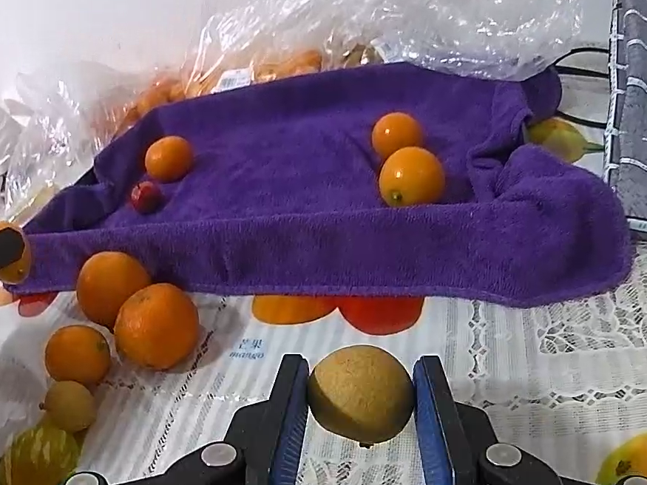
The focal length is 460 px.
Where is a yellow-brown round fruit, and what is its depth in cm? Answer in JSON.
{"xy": [361, 395], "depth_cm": 10.2}
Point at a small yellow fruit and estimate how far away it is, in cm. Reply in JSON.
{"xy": [72, 404], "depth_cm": 16.6}
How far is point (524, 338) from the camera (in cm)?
16.7
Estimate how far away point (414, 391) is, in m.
0.110
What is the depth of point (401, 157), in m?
0.225
